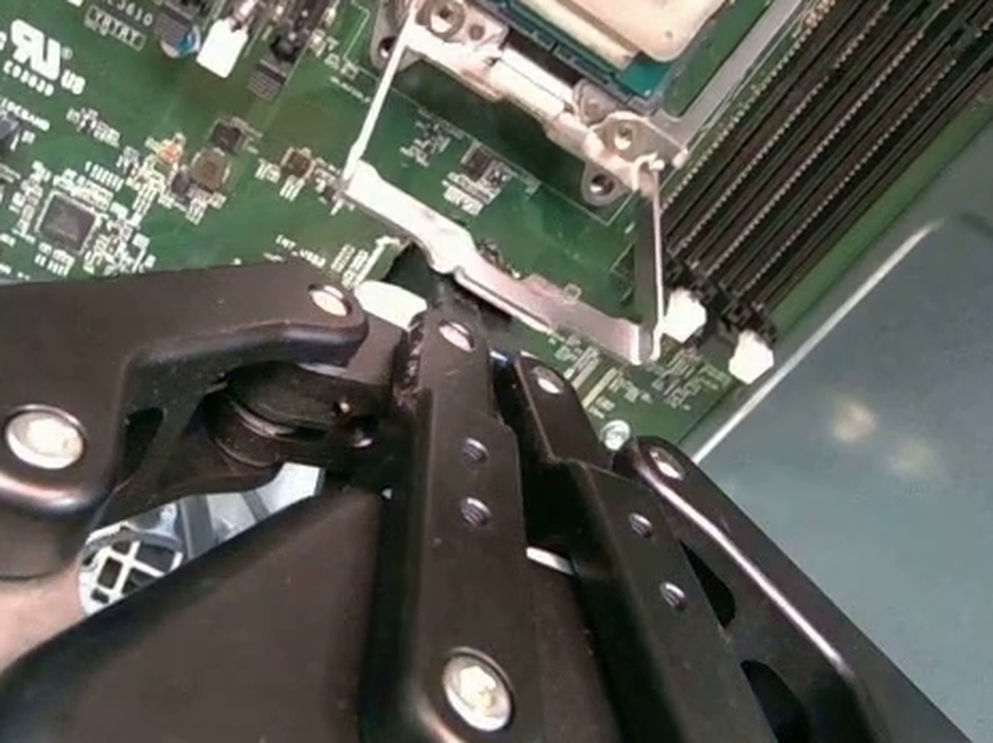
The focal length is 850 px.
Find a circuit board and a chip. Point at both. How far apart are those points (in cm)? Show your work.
Circuit board: pixel (129, 161), depth ~ 19.2 cm
Chip: pixel (67, 225), depth ~ 19.9 cm
Difference in the image plane ~ 2.2 cm
Depth difference = 19.9 - 19.2 = 0.7 cm
Total distance = sqrt(difference in the image plane**2 + depth difference**2) = sqrt(2.2**2 + 0.7**2) = 2.3 cm
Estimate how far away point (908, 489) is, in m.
0.160
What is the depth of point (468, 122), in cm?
18.6
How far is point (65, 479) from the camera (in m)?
0.066
